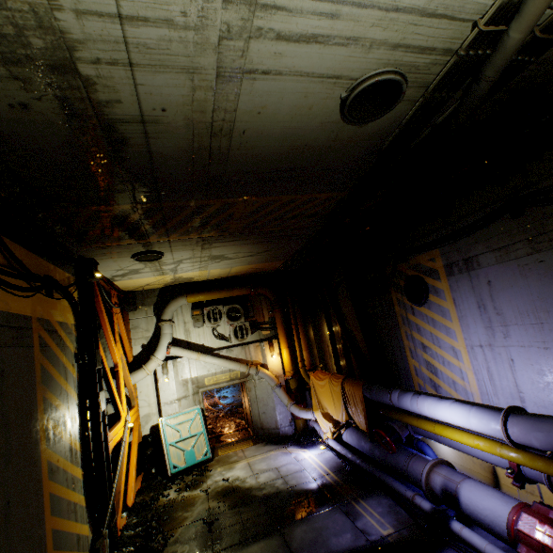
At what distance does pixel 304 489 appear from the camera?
8231mm

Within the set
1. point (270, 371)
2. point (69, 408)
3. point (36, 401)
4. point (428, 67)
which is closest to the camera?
point (428, 67)

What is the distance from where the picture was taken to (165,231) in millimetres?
7041

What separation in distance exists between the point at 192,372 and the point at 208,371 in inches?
25.4

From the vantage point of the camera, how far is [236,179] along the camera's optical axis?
534 cm

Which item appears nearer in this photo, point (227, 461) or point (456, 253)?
point (456, 253)

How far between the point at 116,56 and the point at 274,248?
7.73m

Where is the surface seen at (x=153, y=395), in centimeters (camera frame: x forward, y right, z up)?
(1202, -498, -482)

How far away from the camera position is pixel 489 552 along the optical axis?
15.9ft

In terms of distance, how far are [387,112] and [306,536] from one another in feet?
26.9

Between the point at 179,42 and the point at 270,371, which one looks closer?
the point at 179,42

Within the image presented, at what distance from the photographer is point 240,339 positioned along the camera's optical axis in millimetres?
12773

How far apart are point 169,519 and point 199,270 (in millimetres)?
7581

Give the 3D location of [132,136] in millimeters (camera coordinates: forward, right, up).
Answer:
(3832, -1831, 1761)

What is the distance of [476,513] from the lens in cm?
548

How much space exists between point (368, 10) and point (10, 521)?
6.74 meters

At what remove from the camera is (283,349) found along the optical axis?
43.4 feet

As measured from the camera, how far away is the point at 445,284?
708 cm

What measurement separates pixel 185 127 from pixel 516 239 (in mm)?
5850

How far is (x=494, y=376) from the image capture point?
6196 millimetres

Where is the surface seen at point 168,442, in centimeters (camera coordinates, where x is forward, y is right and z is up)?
(1081, -394, -606)

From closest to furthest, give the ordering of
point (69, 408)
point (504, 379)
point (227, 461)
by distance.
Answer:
point (69, 408) → point (504, 379) → point (227, 461)
